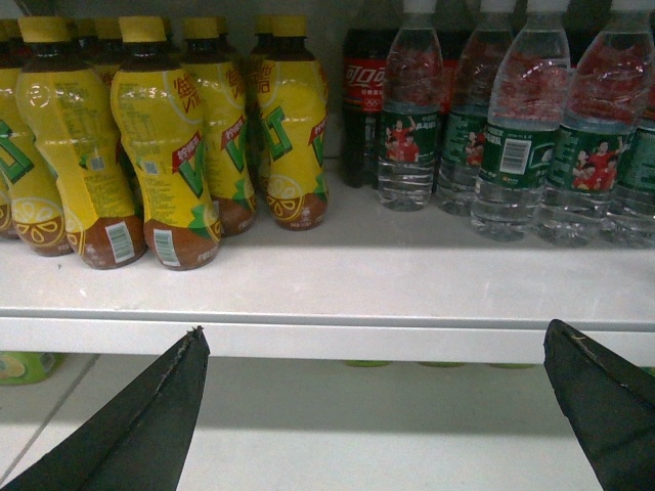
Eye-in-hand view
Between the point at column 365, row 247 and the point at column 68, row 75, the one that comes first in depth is the point at column 68, row 75.
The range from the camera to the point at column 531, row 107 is 35.7cm.
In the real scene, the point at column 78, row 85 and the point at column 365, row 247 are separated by 27.6cm, point to point.
